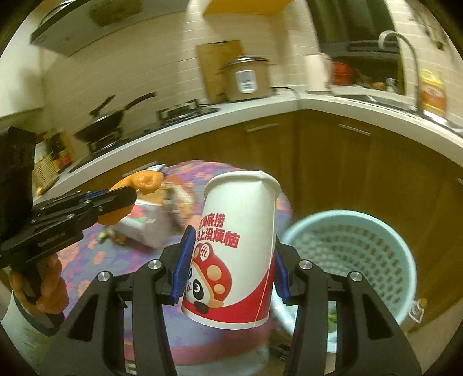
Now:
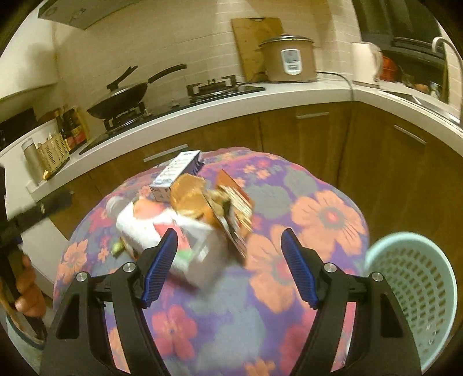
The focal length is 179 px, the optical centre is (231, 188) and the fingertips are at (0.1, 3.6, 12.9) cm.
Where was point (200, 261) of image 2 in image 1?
[150, 225]
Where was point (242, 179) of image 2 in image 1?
[193, 182]
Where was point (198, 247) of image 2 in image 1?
[148, 215]
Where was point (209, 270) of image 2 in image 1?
[158, 234]
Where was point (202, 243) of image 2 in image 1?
[151, 213]
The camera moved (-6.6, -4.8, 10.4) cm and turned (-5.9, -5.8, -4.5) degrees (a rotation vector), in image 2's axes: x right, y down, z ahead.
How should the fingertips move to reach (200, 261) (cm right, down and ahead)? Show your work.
In image 1: (150, 225)
Lens distortion: small
Without the rotation = (150, 225) rotated by (5.9, 5.8, 4.5) degrees = (170, 200)
Disparity in y = 200 - 261 = -61 px
Pixels from centre = 200 - 188 = 12 px
Depth = (focal length · move down - pixels from centre · move ahead) / disparity = (179 · (-4.8) - 12 · 10.4) / (-61) = (-859.2 - 124.8) / (-61) = -984 / (-61) = 16.1 cm
Right of the camera ≈ -2.9 cm
Down from the camera ≈ 7.1 cm
Offset = (right, down, depth) - fingertips = (-2.9, 7.1, 16.1) - (0.1, 3.6, 12.9) = (-3.0, 3.5, 3.2) cm
Between the fingers? no
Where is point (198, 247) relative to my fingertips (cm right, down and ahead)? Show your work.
In image 1: (148, 215)
Lens distortion: small
Without the rotation = (148, 215) rotated by (5.9, 5.8, 4.5) degrees = (169, 190)
Disparity in y = 190 - 247 = -57 px
Pixels from centre = 190 - 188 = 2 px
Depth = (focal length · move down - pixels from centre · move ahead) / disparity = (179 · (-4.8) - 2 · 10.4) / (-57) = (-859.2 - 20.8) / (-57) = -880 / (-57) = 15.4 cm
Right of the camera ≈ -3.0 cm
Down from the camera ≈ 5.3 cm
Offset = (right, down, depth) - fingertips = (-3.0, 5.3, 15.4) - (0.1, 3.6, 12.9) = (-3.1, 1.7, 2.5) cm
Between the fingers? no
